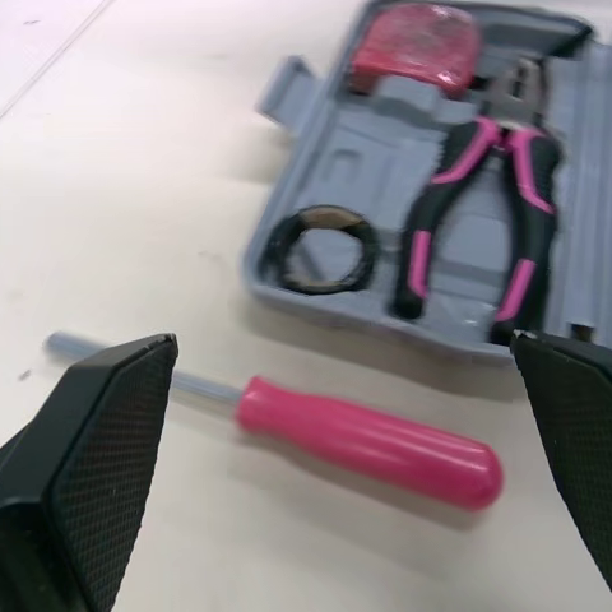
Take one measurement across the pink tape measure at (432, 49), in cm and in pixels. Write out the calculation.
Real size ≈ 6.2 cm
Opposite edges: (359, 46), (480, 51)
Apparent size = √((480 - 359)² + (51 - 46)²) = 121 px
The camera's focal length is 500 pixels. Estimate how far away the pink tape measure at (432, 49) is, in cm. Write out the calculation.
Depth = focal length · real size / apparent size = 500 · 6.2 / 121 = 25.6 cm
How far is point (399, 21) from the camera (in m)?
0.262
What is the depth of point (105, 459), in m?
0.067
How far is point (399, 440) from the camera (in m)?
0.159
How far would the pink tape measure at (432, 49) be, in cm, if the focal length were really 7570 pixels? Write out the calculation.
Depth = focal length · real size / apparent size = 7570 · 6.2 / 121 = 387.9 cm
